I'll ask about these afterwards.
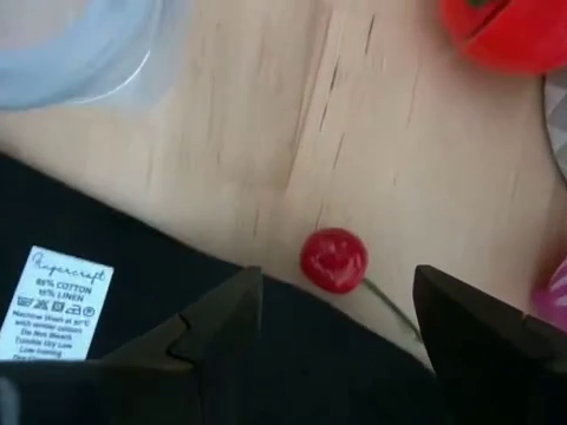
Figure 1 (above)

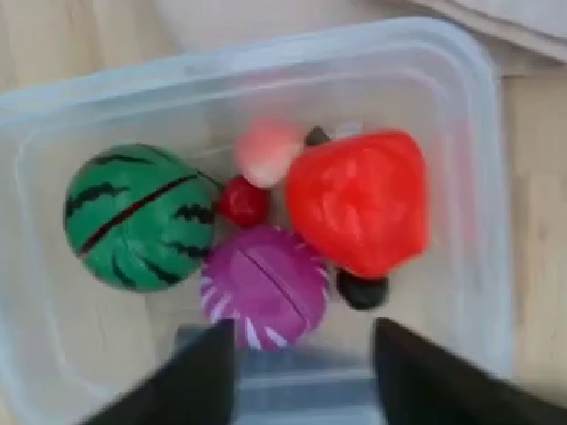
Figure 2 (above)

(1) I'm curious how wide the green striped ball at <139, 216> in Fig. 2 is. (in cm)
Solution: about 5.6 centimetres
